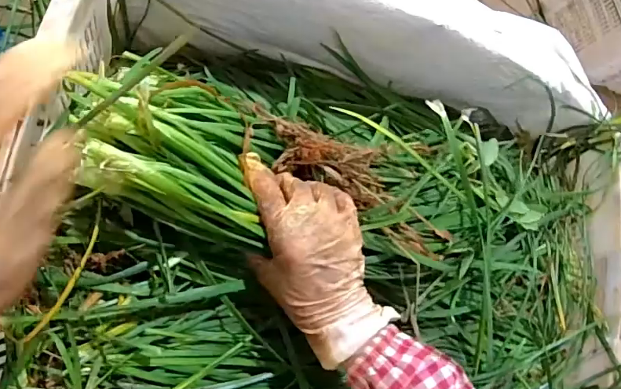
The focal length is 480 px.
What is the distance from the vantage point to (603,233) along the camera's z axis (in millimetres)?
551

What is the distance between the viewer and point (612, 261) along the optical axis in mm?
532

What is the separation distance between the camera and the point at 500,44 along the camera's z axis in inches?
19.05

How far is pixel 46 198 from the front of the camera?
0.17 meters

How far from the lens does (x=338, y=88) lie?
560mm

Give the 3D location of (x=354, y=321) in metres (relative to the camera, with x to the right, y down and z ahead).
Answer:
(0.035, 0.095, 0.354)

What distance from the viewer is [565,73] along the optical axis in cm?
52.8

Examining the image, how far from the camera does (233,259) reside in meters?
0.41

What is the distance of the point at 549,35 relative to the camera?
0.54 meters

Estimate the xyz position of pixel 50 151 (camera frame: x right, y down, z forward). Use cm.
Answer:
(-10.4, -1.8, 17.3)

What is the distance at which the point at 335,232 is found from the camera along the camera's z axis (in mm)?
361
